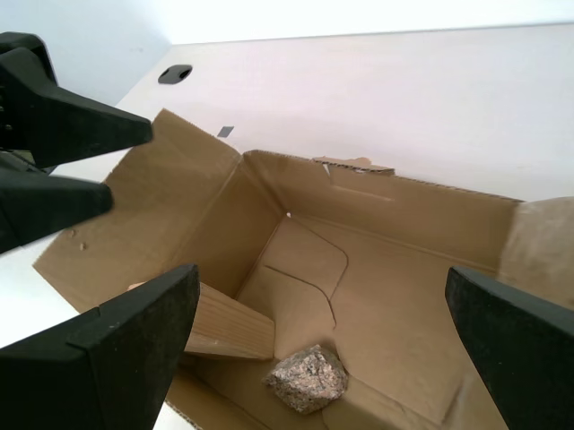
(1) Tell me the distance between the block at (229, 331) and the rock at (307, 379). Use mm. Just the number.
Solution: 72
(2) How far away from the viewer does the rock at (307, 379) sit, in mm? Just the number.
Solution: 270
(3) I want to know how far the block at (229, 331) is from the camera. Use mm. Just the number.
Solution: 258
